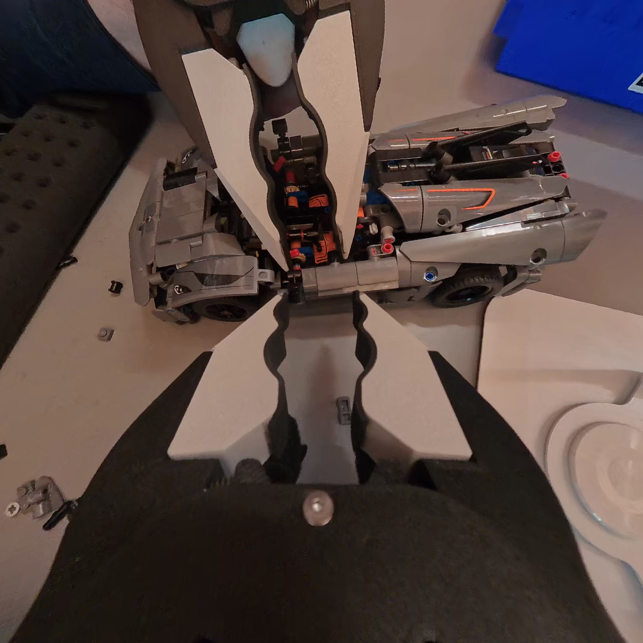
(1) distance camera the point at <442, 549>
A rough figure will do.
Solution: 4 centimeters
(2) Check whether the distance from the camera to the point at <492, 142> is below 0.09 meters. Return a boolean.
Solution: false
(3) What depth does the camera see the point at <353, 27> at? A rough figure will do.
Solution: 11 centimeters
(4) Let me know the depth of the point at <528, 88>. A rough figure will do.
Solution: 27 centimeters
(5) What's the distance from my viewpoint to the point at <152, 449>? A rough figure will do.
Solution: 6 centimeters
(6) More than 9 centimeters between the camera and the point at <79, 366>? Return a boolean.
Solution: true
